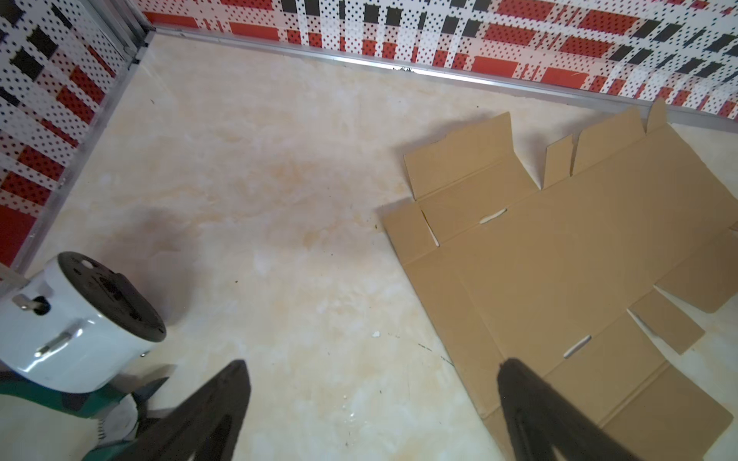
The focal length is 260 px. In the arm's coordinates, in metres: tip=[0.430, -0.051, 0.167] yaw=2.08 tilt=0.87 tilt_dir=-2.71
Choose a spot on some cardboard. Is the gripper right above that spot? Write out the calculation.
Cardboard: pixel (579, 259)
Where the gripper would land: (355, 359)
Offset right in the picture ≈ 0.250 m
Offset up in the picture ≈ 0.094 m
Picture right, in the arm's axes = (cos(yaw), sin(yaw)) = (cos(2.08), sin(2.08)) = (-0.487, 0.873)
Picture up, in the arm's axes = (-sin(yaw), cos(yaw)) = (-0.873, -0.487)
Move = offset right * picture right + offset up * picture up = 0.250 * (-0.487, 0.873) + 0.094 * (-0.873, -0.487) = (-0.204, 0.172) m
New position = tip + move = (0.430, -0.051) + (-0.204, 0.172) = (0.226, 0.121) m
Length of the move = sqrt((-0.204)^2 + 0.172^2) = 0.267 m
Lined up (within 0.02 m)? 0.267 >= 0.02, so no
